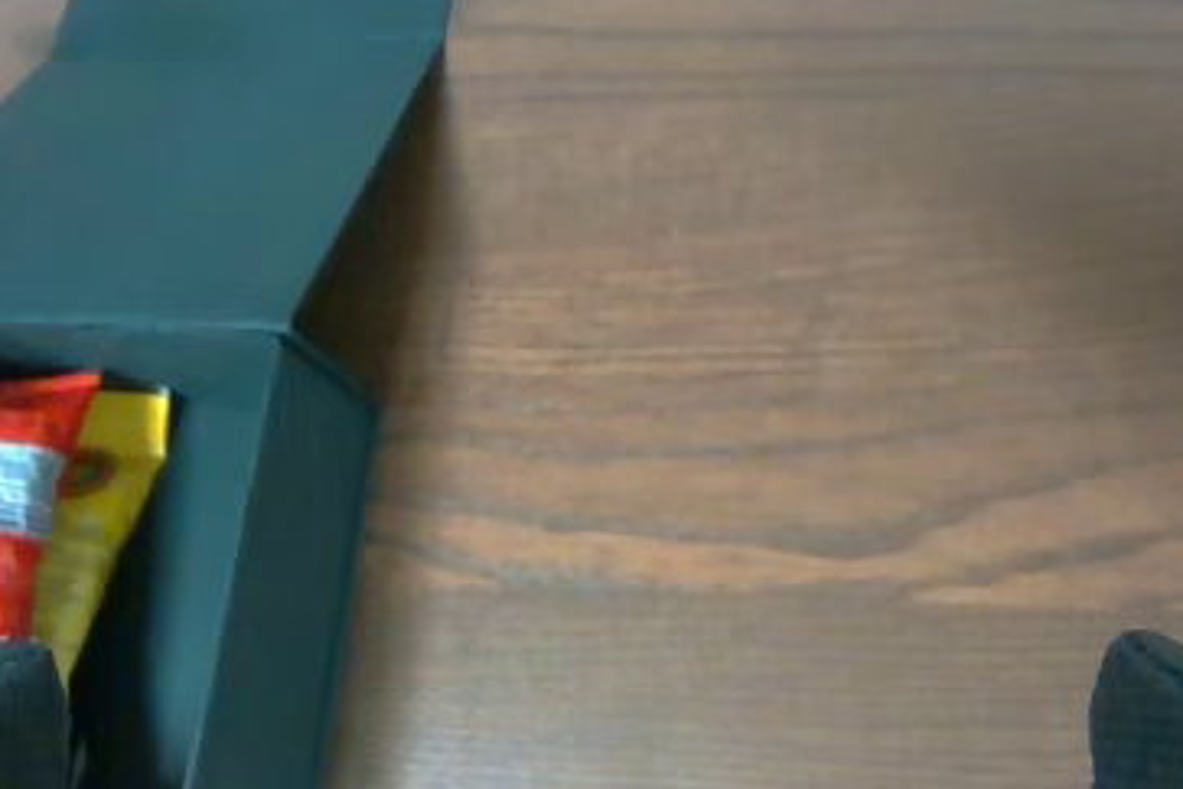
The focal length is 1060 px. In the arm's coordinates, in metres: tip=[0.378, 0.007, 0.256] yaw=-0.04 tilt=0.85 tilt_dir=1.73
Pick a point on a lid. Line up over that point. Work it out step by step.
Lid: at (141, 193)
Going straight down, the gripper lands at: (749, 757)
Offset right in the picture ≈ -0.209 m
Offset up in the picture ≈ 0.195 m
Picture right, in the arm's axes = (cos(yaw), sin(yaw)) = (cos(-0.04), sin(-0.04)) = (0.999, -0.040)
Picture up, in the arm's axes = (-sin(yaw), cos(yaw)) = (0.040, 0.999)
Move = offset right · picture right + offset up · picture up = -0.209 · (0.999, -0.040) + 0.195 · (0.040, 0.999) = (-0.201, 0.203) m
Goal = tip + move = (0.378, 0.007) + (-0.201, 0.203) = (0.177, 0.210) m
Distance to move = √((-0.201)² + 0.203²) = 0.286 m
Lined up before the move (within 0.02 m)? 0.286 ≥ 0.02, so no
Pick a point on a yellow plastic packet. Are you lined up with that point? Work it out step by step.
Yellow plastic packet: at (122, 451)
Going straight down, the gripper lands at: (749, 757)
Offset right in the picture ≈ -0.228 m
Offset up in the picture ≈ 0.108 m
Picture right, in the arm's axes = (cos(yaw), sin(yaw)) = (cos(-0.04), sin(-0.04)) = (0.999, -0.040)
Picture up, in the arm's axes = (-sin(yaw), cos(yaw)) = (0.040, 0.999)
Move = offset right · picture right + offset up · picture up = -0.228 · (0.999, -0.040) + 0.108 · (0.040, 0.999) = (-0.223, 0.117) m
Goal = tip + move = (0.378, 0.007) + (-0.223, 0.117) = (0.155, 0.124) m
Distance to move = √((-0.223)² + 0.117²) = 0.252 m
Lined up (within 0.02 m)? 0.252 ≥ 0.02, so no
